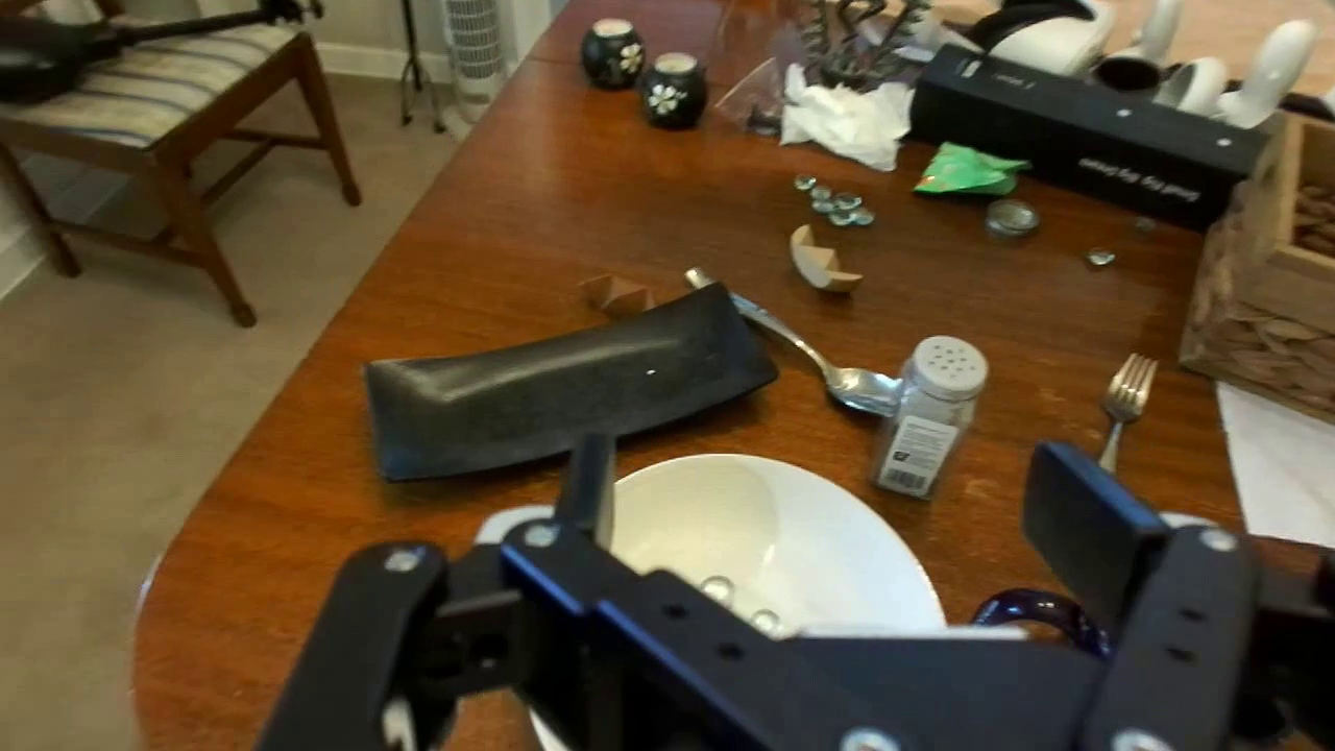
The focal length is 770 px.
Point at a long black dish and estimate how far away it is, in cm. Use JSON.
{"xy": [562, 387], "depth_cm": 50.9}
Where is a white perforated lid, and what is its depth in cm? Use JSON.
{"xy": [950, 367], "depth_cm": 42.5}
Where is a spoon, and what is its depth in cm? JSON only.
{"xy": [866, 391], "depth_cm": 53.0}
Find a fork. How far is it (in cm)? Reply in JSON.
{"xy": [1125, 397], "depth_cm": 54.8}
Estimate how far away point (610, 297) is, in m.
0.58
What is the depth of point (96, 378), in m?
1.53
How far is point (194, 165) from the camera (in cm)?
201.7
